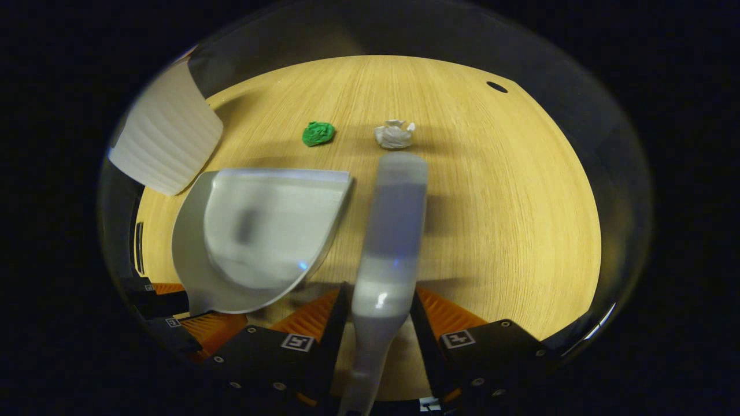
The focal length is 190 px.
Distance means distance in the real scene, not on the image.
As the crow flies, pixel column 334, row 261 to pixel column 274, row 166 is 0.13 m.
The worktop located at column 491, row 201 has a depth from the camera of 0.16 m.
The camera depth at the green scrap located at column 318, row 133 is 0.17 m.
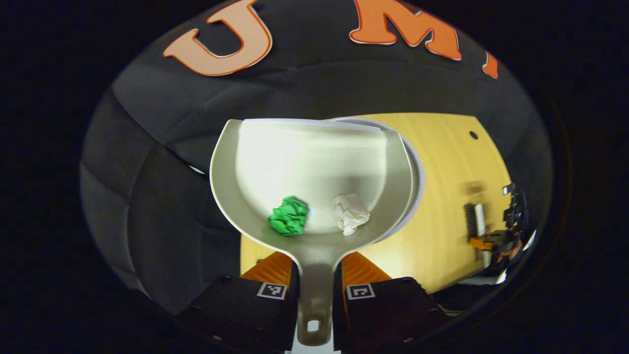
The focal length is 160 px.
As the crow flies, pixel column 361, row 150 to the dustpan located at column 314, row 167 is 0.06 m.
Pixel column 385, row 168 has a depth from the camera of 0.17 m.
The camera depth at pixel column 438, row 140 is 0.39 m.
